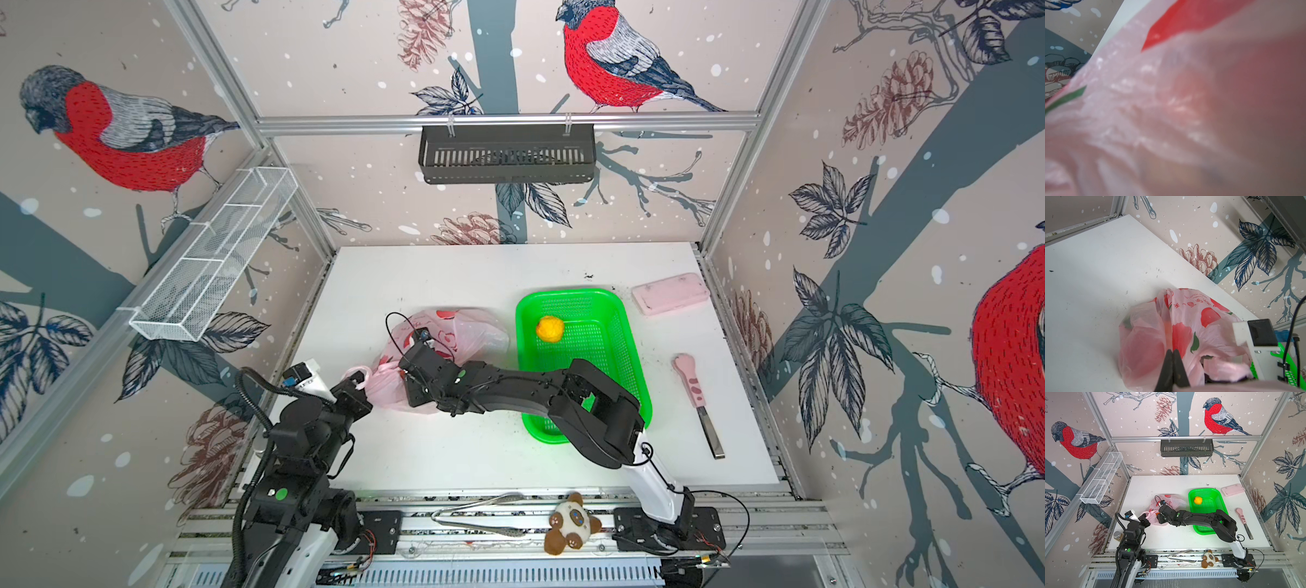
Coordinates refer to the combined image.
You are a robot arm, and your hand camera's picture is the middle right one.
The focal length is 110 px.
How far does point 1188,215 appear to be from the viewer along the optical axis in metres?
0.493

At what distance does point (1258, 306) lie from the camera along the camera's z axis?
0.754 metres

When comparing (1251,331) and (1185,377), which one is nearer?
(1185,377)

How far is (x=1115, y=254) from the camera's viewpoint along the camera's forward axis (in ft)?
1.087

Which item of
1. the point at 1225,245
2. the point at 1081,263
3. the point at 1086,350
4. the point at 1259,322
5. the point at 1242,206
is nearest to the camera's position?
the point at 1259,322

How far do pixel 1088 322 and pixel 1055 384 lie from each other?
0.087 m

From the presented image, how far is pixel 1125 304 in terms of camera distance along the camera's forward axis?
0.267 meters

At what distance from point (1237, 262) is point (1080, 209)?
0.697 metres

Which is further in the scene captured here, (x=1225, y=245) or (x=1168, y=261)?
(x=1225, y=245)

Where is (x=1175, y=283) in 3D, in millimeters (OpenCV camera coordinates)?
(-2, -40, 435)

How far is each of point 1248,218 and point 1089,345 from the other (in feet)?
2.188

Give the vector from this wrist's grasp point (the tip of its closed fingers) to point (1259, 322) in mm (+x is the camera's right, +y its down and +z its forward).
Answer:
(116, -14, 57)

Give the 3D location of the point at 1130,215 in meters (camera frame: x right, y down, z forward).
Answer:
(-0.217, -0.358, 0.518)

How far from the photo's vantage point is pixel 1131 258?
14.25 inches

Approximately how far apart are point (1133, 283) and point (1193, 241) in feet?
1.288

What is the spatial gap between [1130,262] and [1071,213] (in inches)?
8.66

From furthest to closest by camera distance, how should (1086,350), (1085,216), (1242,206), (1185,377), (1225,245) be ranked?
1. (1225,245)
2. (1242,206)
3. (1085,216)
4. (1086,350)
5. (1185,377)

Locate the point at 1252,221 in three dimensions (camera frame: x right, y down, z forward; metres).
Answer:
(0.332, -0.293, 0.481)

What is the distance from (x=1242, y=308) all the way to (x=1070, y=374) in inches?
31.38

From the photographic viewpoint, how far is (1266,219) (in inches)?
18.54

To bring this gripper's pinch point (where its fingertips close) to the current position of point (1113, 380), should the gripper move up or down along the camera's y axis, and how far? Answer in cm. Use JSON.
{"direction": "down", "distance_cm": 8.8}

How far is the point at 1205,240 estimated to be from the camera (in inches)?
21.71

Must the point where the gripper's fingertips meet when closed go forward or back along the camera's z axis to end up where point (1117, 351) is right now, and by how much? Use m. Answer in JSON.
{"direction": "forward", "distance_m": 0.114}

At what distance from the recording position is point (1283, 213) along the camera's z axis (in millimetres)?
328

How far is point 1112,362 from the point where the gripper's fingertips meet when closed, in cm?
16.4

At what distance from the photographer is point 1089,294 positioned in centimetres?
23.1
